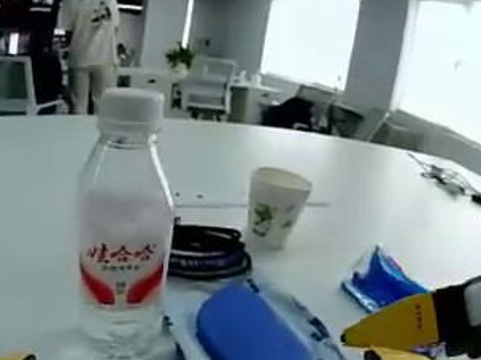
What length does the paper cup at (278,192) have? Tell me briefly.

Around 9.5 centimeters long.

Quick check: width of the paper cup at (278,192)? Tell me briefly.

I'd estimate 5.8 centimeters.

